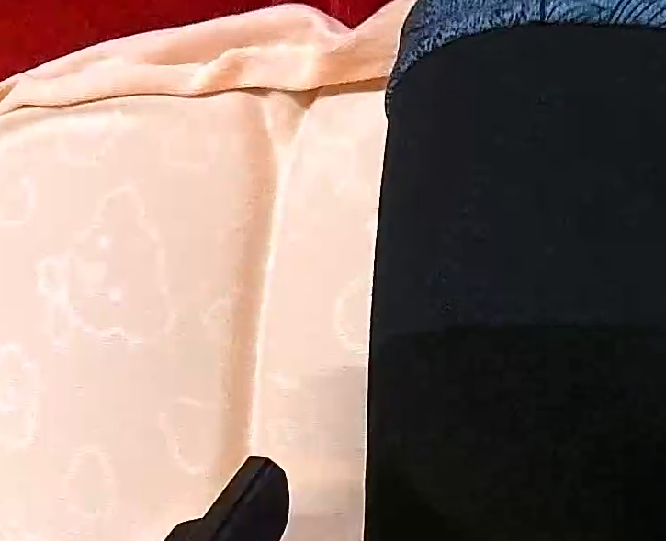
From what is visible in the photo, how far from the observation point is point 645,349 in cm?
11.0

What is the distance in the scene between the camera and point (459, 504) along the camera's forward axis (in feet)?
0.371

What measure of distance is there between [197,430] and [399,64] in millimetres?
163

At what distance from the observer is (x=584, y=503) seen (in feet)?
0.340

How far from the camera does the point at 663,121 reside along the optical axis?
0.125 m

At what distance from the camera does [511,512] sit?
0.108 metres

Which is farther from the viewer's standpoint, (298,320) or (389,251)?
(298,320)

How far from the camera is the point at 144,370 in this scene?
241mm

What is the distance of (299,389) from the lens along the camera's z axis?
0.221 m

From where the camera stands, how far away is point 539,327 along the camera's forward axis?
0.119 m

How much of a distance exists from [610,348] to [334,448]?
12.2cm

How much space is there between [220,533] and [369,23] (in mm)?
220

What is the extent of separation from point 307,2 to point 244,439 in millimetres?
204

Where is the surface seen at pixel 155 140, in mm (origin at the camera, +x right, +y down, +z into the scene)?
(-96, -67, 283)

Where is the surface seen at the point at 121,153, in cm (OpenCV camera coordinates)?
(-11.5, -6.1, 28.4)

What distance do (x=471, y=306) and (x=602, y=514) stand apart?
56 mm

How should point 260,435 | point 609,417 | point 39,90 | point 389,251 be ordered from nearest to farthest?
point 609,417
point 389,251
point 260,435
point 39,90

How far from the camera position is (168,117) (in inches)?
11.27

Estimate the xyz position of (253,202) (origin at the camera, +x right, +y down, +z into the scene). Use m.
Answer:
(-0.038, -0.032, 0.265)

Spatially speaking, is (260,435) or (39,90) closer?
(260,435)

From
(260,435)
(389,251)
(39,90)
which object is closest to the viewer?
(389,251)

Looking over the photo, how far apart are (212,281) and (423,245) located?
138mm

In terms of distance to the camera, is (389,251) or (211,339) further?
(211,339)
